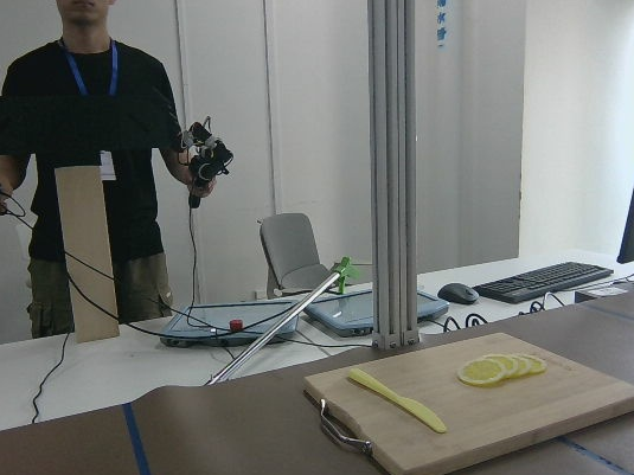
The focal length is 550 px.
Question: I'd like the distance from the camera to the spot at (352, 431). Report lengths in millimeters. Return JSON.
Answer: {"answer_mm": 594}

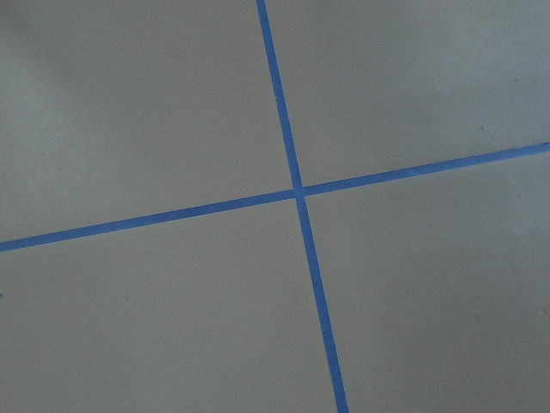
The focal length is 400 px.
Question: I'd like the distance from the camera to the spot at (32, 192). Report lengths in millimeters. Return JSON.
Answer: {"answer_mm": 428}

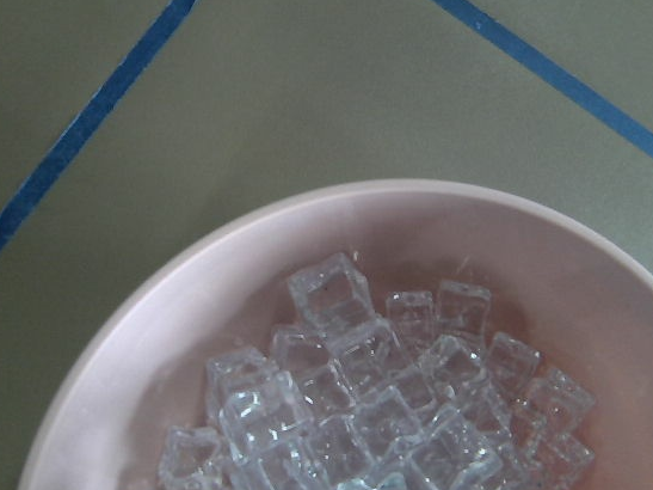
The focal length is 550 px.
Question: I'd like the distance from the camera to the spot at (387, 106). Report lengths in millimeters. Return JSON.
Answer: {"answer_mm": 251}

